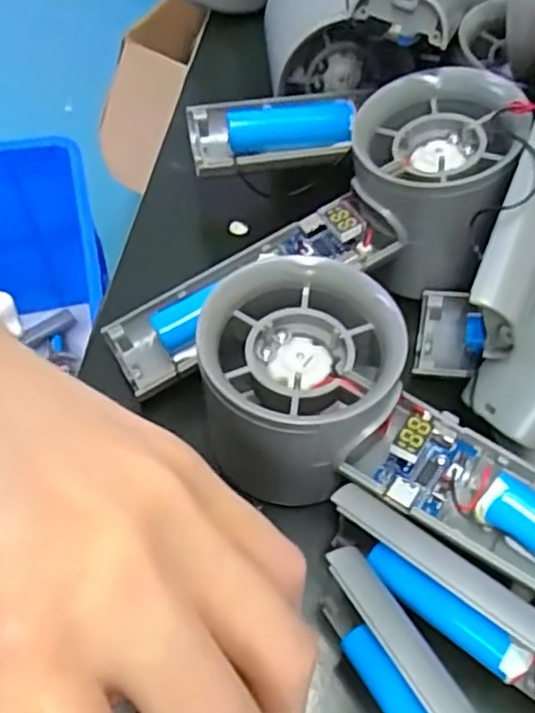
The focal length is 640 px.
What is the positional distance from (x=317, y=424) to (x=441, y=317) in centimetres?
10.2

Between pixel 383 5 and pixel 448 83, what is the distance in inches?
1.35

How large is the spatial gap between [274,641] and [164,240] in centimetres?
24.1

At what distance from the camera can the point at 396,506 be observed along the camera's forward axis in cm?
17.6

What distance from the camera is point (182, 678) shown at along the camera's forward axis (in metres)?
0.10

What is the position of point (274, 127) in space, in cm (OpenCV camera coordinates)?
(0.4, -8.5, 27.2)

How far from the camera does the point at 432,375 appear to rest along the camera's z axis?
22.9cm

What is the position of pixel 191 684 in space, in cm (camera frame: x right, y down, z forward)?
(-1.3, 5.7, 10.3)

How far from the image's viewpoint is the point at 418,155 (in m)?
0.24

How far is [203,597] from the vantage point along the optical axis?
0.12m

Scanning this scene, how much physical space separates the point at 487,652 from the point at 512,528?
0.115 feet

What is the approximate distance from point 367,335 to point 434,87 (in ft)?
0.35

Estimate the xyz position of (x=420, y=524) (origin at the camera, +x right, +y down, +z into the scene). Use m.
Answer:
(0.043, 0.047, 0.173)

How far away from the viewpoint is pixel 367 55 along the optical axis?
28.3cm

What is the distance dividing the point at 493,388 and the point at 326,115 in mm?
130

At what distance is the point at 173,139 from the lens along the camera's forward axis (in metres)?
0.30

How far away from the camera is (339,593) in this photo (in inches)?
7.21

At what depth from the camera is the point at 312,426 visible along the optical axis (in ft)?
0.54
